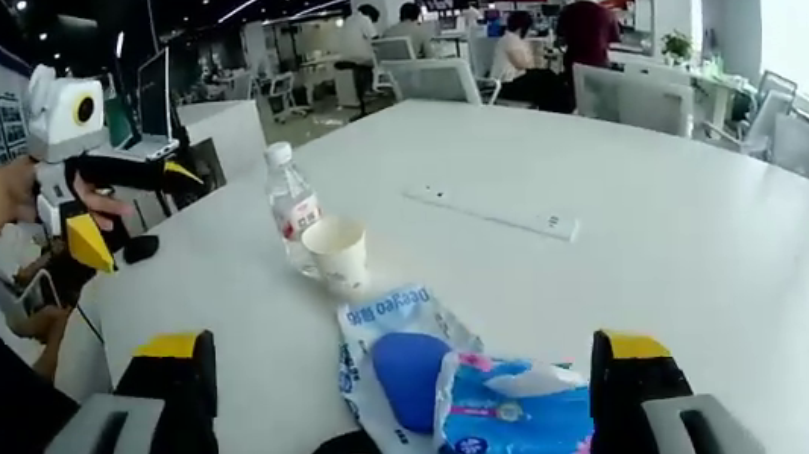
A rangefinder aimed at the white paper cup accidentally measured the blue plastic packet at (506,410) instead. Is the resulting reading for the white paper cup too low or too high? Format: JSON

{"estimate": "too low"}

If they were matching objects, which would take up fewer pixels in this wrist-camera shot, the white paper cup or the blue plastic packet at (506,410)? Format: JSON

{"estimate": "the white paper cup"}

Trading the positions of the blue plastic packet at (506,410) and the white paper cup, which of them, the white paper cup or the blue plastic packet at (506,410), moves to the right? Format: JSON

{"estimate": "the white paper cup"}

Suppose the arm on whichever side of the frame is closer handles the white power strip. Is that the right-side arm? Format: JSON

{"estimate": "yes"}

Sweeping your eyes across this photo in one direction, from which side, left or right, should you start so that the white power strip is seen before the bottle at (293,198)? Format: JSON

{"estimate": "right"}

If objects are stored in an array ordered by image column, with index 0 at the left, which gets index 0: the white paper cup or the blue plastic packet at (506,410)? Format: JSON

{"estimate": "the white paper cup"}

